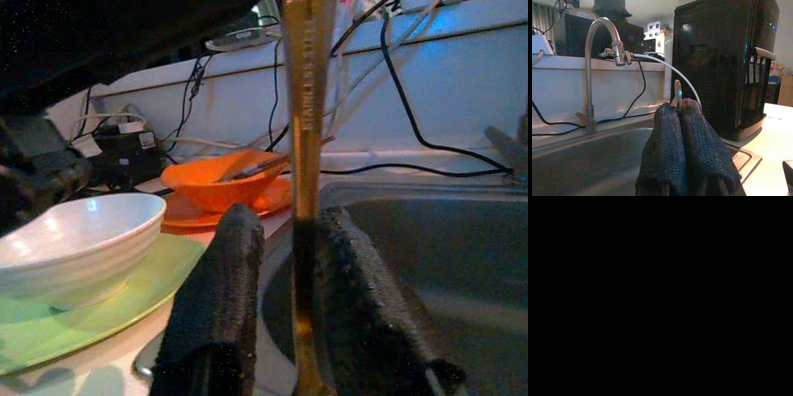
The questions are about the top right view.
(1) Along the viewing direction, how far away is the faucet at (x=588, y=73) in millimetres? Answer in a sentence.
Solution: I'd estimate 488 millimeters.
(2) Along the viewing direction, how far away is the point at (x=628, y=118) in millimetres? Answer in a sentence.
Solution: I'd estimate 676 millimeters.
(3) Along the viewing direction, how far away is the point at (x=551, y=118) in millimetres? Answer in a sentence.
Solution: I'd estimate 489 millimeters.
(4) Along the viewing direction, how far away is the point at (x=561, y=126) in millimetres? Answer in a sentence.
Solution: I'd estimate 507 millimeters.
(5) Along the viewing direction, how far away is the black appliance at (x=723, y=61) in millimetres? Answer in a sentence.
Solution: I'd estimate 496 millimeters.
